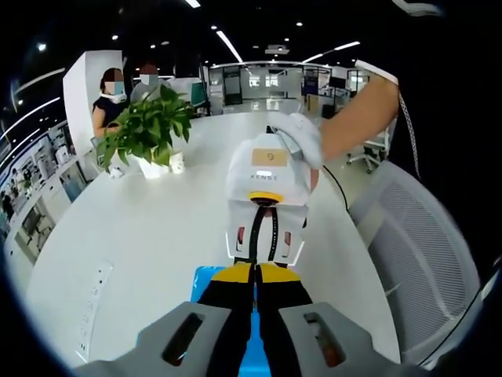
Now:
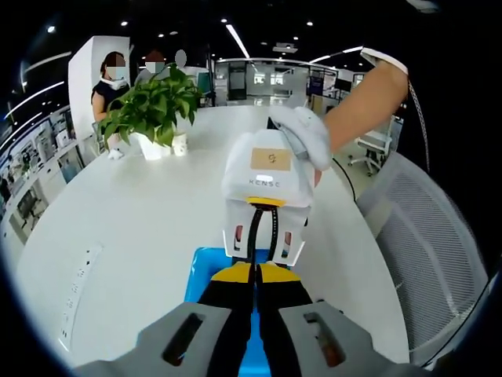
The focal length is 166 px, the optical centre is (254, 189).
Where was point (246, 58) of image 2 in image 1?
[239, 62]
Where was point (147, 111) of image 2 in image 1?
[142, 133]
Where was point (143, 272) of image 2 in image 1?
[152, 289]
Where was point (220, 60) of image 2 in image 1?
[213, 66]
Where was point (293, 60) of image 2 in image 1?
[286, 61]
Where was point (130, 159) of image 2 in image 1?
[131, 177]
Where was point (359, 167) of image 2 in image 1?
[358, 165]
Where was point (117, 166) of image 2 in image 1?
[118, 184]
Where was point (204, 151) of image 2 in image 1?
[201, 167]
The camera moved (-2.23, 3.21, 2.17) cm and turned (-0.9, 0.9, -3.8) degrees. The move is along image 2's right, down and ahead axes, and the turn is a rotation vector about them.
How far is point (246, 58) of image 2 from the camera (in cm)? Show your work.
Same point in image 1: (239, 62)
Lens distortion: too large to triangulate
Depth: about 445.5 cm
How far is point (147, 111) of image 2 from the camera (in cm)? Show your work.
Same point in image 1: (142, 133)
Lens distortion: too large to triangulate
Depth: about 39.0 cm
